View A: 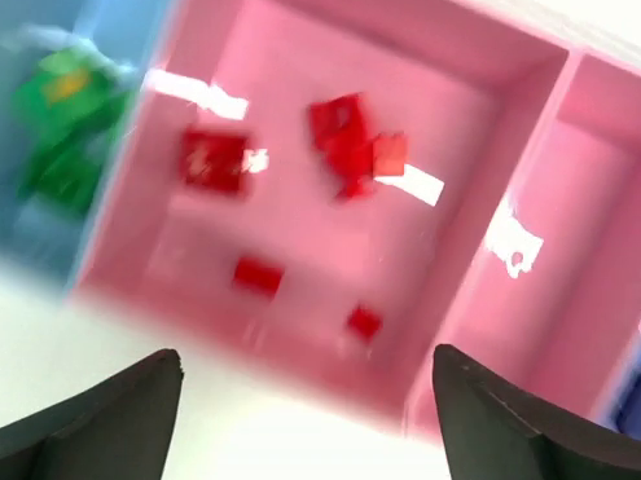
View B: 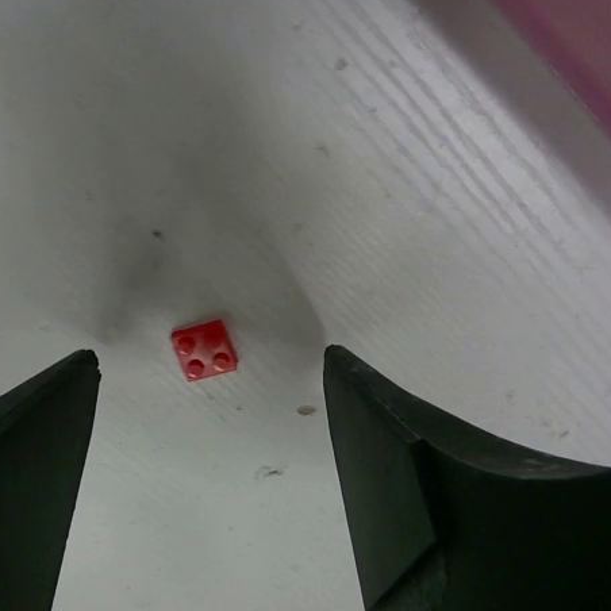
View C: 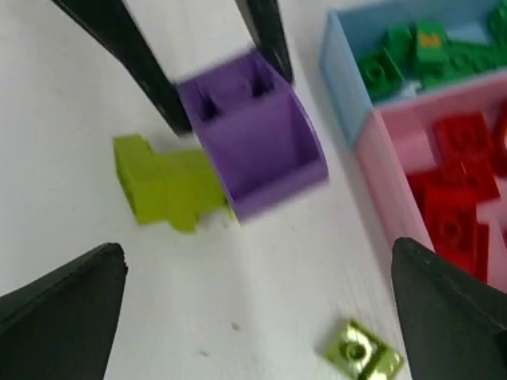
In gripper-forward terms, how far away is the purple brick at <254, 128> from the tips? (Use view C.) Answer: 3.2 cm
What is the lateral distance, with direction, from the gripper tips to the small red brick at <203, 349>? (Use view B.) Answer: left: 0.2 cm
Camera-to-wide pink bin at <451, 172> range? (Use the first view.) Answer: 26.2 cm
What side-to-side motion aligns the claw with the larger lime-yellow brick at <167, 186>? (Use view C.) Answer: left: 6.1 cm
